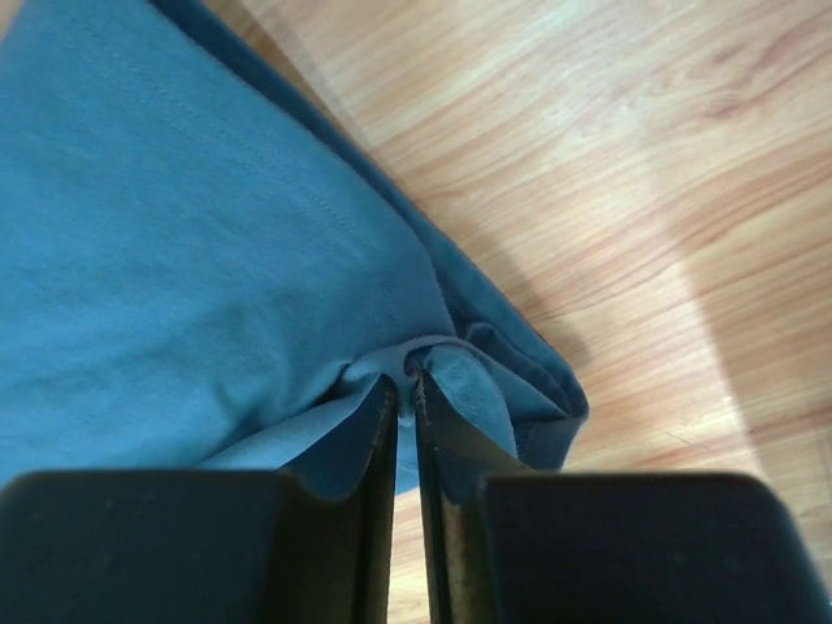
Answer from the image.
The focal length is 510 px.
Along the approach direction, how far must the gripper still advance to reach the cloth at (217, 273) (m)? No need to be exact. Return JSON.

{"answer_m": 0.04}

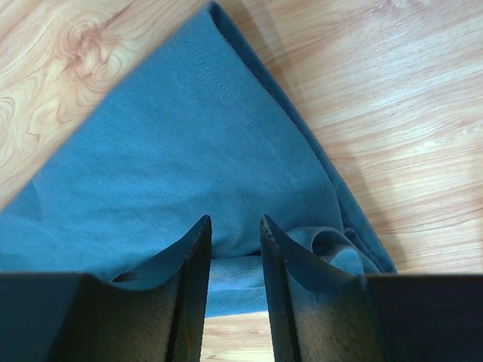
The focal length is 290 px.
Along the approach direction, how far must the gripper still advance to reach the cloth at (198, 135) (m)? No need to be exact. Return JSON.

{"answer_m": 0.04}

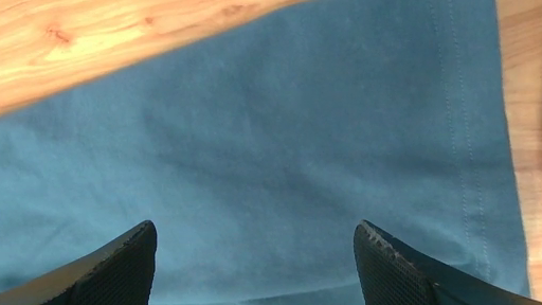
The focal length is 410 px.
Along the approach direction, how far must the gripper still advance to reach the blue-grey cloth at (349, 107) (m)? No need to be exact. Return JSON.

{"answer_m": 0.06}

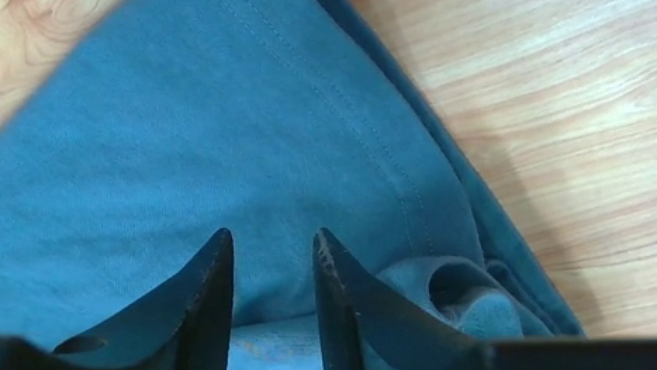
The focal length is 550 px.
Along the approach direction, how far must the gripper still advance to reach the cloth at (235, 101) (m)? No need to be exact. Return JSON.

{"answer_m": 0.05}

